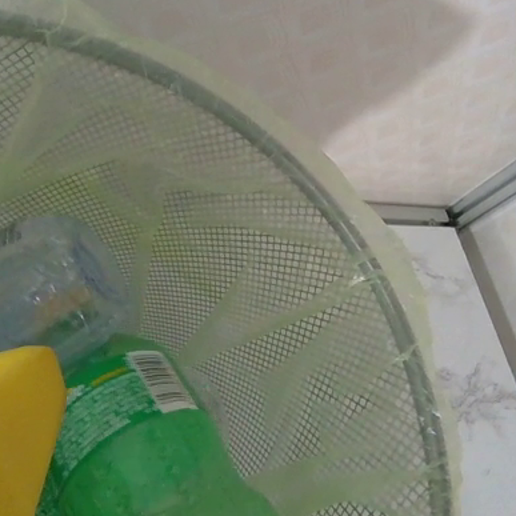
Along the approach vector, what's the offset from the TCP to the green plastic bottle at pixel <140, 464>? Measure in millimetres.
28 mm from the fingertips.
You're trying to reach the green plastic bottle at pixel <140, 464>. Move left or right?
Left for the green plastic bottle at pixel <140, 464>.
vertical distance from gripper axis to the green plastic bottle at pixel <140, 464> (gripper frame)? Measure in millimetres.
67 mm down in the tool frame.
